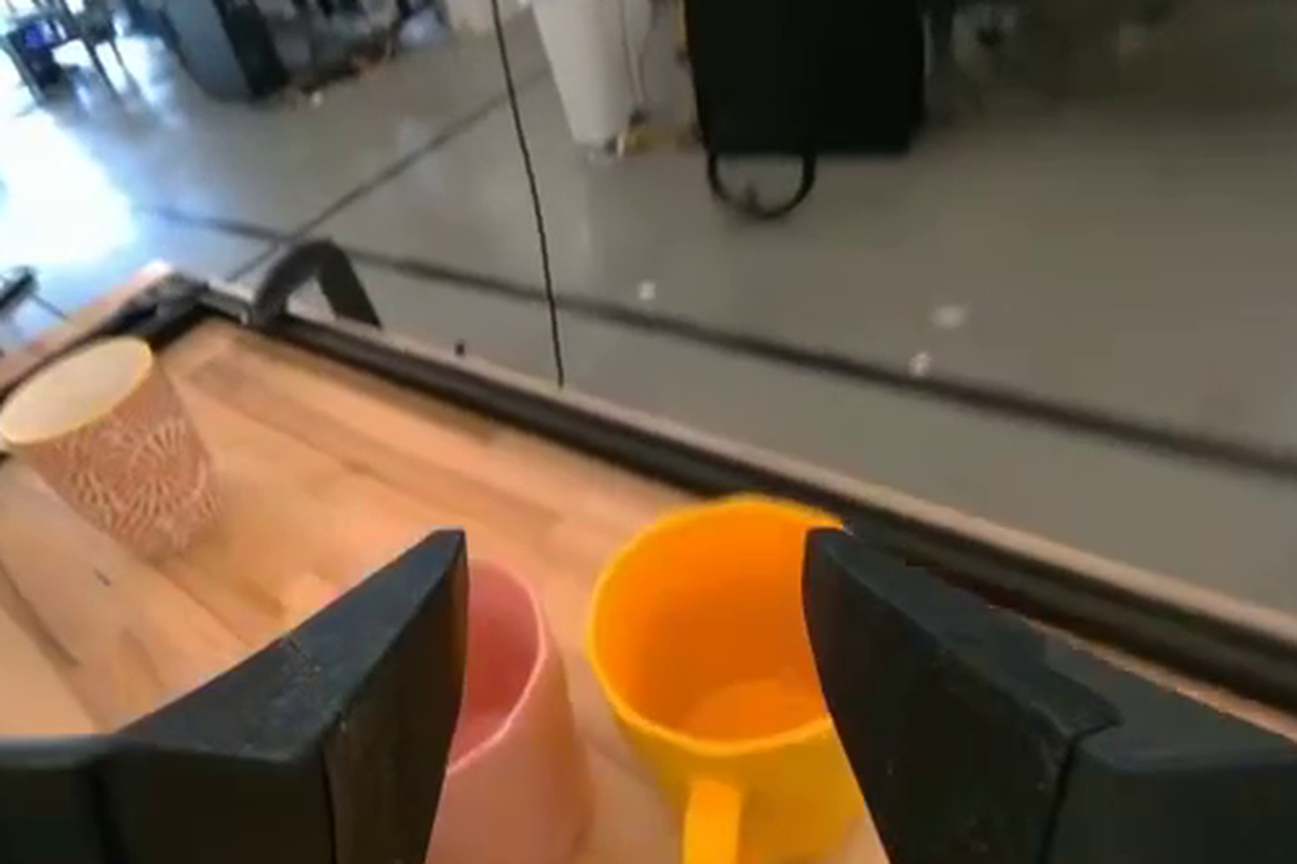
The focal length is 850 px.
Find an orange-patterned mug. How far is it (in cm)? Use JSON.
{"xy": [92, 424], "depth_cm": 42.9}
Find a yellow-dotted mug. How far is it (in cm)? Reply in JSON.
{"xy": [703, 659], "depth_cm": 32.4}
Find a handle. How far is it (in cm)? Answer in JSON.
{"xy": [713, 797], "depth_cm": 24.0}
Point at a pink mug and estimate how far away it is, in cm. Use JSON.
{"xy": [510, 823], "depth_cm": 27.2}
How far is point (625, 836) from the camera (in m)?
0.308
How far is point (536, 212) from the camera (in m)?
2.671
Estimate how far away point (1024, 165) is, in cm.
224.1
